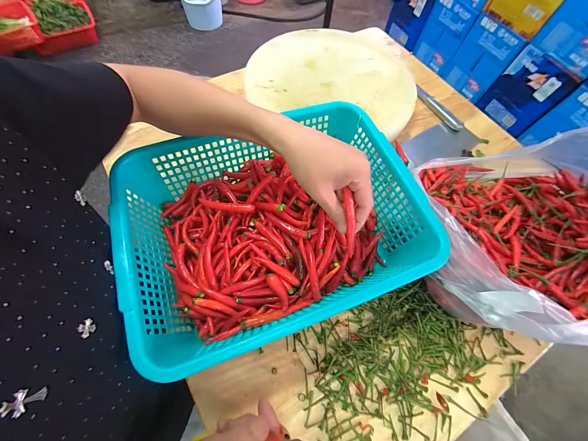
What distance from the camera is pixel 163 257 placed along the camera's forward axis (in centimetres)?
36.6

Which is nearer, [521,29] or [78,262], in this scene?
[78,262]

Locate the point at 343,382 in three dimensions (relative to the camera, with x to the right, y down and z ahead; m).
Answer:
(0.068, 0.220, 0.347)

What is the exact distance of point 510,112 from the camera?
1.060 metres

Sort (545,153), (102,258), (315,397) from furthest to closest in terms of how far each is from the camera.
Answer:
(545,153), (315,397), (102,258)

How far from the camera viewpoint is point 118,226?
310mm

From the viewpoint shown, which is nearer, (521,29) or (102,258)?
(102,258)

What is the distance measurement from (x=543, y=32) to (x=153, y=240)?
1.370 meters

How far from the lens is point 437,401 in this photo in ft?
1.124

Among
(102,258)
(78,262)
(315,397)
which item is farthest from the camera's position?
(315,397)

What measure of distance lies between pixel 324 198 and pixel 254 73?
1.336ft

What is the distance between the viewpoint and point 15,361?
18.2 centimetres

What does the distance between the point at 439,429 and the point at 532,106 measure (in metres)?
1.221

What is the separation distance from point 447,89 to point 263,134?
567 millimetres

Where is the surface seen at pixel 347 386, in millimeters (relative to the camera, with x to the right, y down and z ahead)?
(72, 225, 344)

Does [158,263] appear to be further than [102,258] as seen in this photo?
Yes

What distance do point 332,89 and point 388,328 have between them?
18.68 inches

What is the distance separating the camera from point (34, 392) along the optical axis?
0.622ft

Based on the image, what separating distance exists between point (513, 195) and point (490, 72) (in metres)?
0.941

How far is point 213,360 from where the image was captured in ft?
0.849

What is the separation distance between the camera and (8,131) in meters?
0.205

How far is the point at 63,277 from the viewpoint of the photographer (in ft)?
0.754

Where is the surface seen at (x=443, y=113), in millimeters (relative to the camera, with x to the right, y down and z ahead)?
(335, -239, 570)
